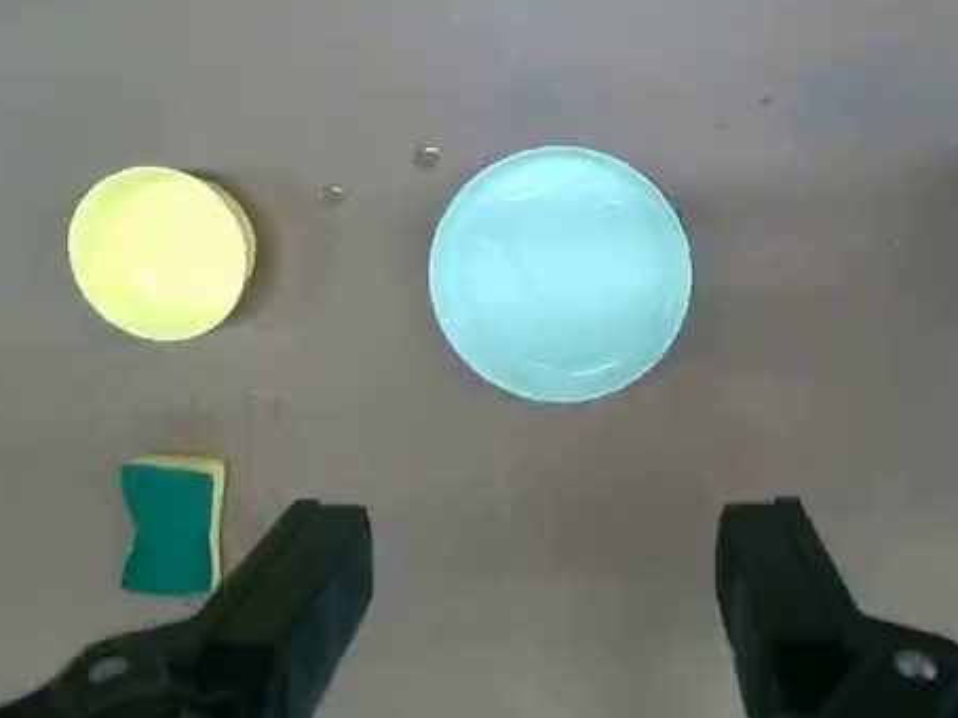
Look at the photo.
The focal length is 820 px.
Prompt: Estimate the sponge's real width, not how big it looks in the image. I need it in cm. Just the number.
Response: 6.7

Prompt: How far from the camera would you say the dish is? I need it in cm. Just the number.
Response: 58.3

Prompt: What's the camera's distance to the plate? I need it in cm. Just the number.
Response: 59.1

